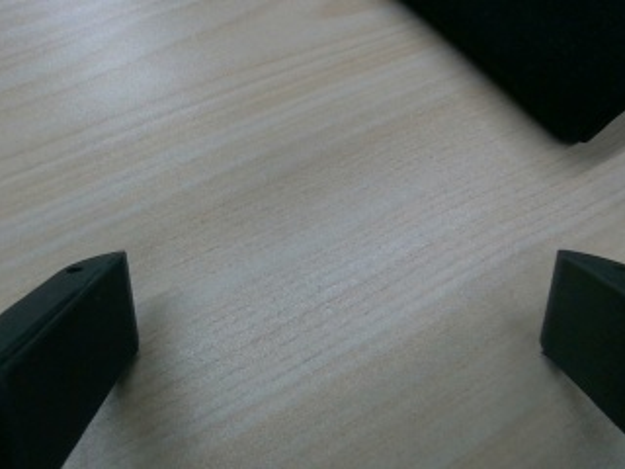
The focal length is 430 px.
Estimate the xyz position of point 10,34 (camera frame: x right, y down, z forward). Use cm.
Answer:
(-10.5, -7.0, 14.5)

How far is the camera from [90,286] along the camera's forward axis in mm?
69

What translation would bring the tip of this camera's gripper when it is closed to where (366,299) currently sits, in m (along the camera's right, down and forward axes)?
(0.006, 0.009, -0.009)

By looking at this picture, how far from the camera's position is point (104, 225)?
112 millimetres

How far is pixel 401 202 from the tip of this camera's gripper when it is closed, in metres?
0.024

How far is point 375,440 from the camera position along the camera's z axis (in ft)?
0.297

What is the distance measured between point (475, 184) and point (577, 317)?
0.171 feet

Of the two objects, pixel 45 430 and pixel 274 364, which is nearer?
pixel 45 430

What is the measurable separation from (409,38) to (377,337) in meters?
0.106

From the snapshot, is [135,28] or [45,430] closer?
[45,430]

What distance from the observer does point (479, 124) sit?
13.1cm

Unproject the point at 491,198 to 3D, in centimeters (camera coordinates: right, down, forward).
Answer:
(5.0, -1.0, 11.9)

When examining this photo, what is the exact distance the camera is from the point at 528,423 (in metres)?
0.093

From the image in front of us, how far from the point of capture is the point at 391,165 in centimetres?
12.3

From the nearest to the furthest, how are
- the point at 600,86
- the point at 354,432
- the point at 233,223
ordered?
the point at 354,432 < the point at 233,223 < the point at 600,86

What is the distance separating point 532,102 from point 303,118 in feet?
0.236

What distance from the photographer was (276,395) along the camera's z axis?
9.4 cm

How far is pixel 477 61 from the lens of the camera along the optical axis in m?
0.143

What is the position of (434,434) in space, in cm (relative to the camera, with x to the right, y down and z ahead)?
(2.6, 4.3, 9.1)

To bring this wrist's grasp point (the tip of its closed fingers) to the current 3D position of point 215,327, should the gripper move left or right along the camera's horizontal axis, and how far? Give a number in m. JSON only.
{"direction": "left", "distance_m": 0.031}

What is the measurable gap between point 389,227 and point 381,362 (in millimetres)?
35

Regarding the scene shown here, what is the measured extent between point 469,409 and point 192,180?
0.091 meters

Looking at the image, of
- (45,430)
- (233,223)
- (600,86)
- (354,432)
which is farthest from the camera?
(600,86)

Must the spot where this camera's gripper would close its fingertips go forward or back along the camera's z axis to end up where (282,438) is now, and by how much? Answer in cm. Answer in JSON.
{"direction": "back", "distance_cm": 2.3}

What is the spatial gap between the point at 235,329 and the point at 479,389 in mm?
57

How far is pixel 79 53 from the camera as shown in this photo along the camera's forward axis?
141mm
